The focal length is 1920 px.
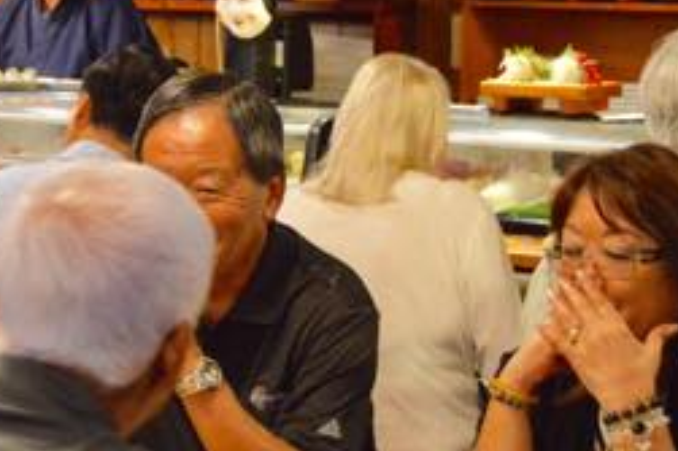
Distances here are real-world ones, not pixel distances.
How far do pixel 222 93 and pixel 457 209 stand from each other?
110 cm

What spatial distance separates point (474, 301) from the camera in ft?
14.5

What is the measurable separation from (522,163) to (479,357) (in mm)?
2190

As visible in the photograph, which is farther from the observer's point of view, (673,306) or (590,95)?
(590,95)

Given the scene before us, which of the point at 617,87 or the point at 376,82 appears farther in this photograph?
the point at 617,87

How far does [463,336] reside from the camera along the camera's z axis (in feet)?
14.5

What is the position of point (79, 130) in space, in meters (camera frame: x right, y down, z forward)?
(-0.68, -0.25, 5.03)

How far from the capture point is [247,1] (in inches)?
316

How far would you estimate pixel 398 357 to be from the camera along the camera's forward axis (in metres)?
4.37

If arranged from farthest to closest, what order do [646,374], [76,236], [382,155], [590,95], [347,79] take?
[347,79] → [590,95] → [382,155] → [646,374] → [76,236]

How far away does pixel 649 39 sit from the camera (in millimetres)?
9793

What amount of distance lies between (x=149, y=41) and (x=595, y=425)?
201 inches

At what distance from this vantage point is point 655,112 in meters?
4.43

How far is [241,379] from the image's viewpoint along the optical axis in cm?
345

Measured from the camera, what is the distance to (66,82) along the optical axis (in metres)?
7.79

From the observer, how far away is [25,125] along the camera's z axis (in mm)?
7516

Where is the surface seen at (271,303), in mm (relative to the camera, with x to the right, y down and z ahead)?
(-121, 141, 3465)

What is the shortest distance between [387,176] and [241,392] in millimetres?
1320

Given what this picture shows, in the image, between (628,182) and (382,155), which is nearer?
(628,182)

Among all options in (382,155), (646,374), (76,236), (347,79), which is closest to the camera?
(76,236)

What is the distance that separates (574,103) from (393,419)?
2.70 meters

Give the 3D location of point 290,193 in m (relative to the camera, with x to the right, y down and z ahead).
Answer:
(-0.12, -0.08, 4.78)

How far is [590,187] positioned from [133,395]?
1387 millimetres
